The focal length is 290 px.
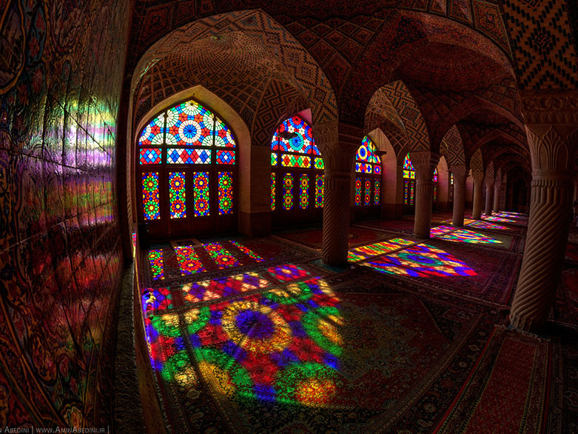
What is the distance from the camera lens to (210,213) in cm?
845

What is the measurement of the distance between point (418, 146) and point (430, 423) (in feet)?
23.9

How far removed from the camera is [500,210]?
1846 centimetres

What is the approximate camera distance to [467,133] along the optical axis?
31.2 feet

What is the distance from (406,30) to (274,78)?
3.33 m

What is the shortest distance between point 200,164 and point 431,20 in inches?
244

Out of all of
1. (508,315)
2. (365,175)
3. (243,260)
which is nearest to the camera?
(508,315)

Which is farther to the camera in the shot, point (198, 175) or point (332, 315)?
point (198, 175)

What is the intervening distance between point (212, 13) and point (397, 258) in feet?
16.9

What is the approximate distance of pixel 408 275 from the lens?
4.71 meters

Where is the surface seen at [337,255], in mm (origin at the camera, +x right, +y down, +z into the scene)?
(876, 693, 5194)

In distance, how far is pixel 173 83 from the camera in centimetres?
667

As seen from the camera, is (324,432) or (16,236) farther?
(324,432)

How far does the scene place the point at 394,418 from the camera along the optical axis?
183 centimetres

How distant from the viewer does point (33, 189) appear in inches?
24.2

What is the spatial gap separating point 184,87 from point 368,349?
22.0ft

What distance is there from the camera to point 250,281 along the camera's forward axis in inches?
174

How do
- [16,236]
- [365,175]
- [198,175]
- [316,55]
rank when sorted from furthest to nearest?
[365,175] → [198,175] → [316,55] → [16,236]

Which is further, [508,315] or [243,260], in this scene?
[243,260]

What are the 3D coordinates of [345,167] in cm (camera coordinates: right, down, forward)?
(101, -89, 519)

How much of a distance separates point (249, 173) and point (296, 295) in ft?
16.4

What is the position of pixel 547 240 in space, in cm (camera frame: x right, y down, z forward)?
(265, 24, 290)

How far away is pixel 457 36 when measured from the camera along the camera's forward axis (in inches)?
166
